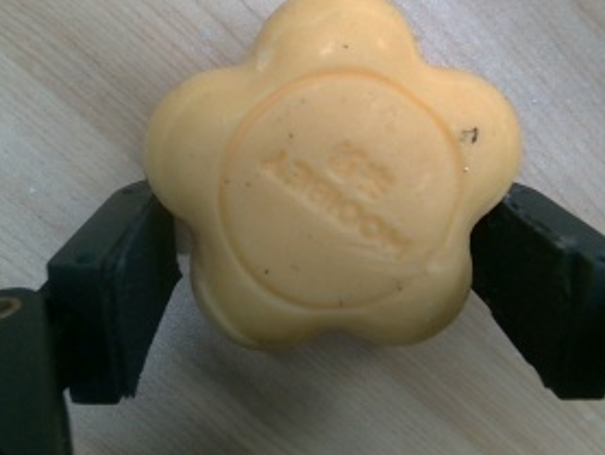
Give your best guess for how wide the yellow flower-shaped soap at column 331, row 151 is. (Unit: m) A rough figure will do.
0.06 meters, roughly.
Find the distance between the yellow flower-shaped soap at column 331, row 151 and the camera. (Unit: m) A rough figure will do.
About 0.06 meters.
